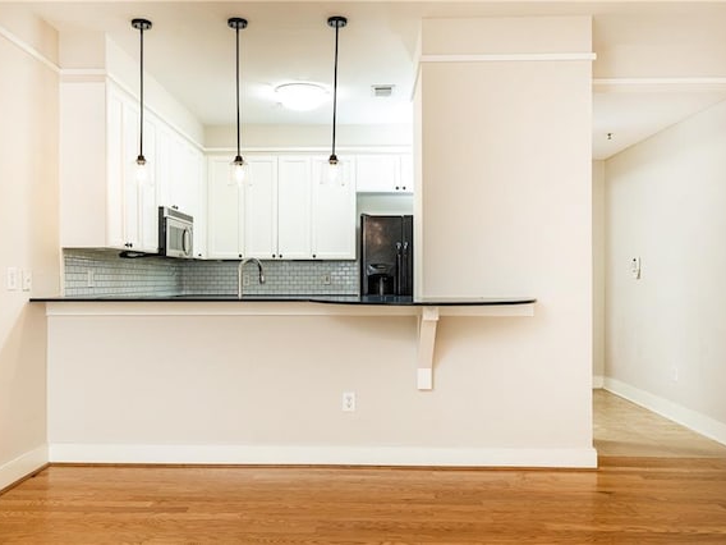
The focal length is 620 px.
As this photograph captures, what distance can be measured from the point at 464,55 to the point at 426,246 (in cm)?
112

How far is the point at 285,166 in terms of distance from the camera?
594cm

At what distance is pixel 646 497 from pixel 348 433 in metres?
1.58

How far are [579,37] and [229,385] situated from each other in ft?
9.27

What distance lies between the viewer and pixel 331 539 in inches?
102

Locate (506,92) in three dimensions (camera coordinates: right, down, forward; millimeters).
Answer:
(827, -1033, 3557)

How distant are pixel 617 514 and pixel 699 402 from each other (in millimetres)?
2138

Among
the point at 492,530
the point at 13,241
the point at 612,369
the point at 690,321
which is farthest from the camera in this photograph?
the point at 612,369

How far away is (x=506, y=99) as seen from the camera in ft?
11.7

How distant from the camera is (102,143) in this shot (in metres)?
3.72

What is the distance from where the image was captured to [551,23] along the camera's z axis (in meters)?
3.53

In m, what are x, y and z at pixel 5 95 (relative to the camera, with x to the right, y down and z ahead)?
(-1.87, -0.93, 3.18)

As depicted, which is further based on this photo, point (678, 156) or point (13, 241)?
point (678, 156)

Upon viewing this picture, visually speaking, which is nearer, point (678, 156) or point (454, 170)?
point (454, 170)

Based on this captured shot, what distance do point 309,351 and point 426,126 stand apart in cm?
146

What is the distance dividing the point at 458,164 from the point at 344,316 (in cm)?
110

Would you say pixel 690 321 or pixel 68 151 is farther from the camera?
pixel 690 321

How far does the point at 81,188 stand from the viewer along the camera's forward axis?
372 cm

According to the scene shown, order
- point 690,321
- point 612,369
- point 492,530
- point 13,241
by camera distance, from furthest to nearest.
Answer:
point 612,369 → point 690,321 → point 13,241 → point 492,530

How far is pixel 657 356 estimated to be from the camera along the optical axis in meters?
5.30

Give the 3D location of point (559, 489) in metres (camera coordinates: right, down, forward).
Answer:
(1.01, 1.12, 3.19)

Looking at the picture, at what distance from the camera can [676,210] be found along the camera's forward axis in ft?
16.3

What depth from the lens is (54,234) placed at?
3.64m
